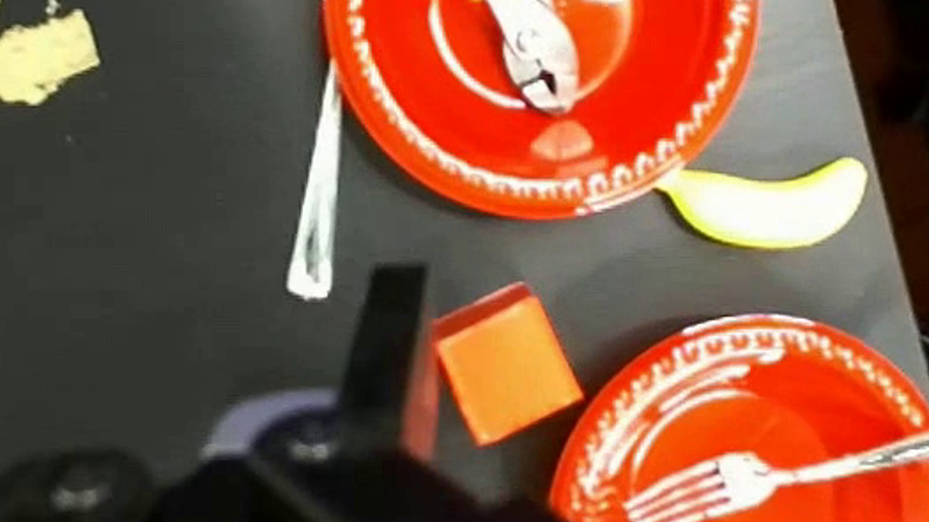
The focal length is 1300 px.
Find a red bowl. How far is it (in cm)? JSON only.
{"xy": [852, 374], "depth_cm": 55.8}
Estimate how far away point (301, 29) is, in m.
0.568
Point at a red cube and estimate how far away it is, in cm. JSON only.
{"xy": [506, 363], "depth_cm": 53.8}
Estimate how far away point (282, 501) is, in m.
0.108
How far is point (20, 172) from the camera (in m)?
0.559
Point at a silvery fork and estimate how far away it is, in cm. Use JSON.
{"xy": [742, 480], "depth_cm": 57.7}
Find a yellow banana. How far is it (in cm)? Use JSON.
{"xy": [772, 206], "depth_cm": 57.2}
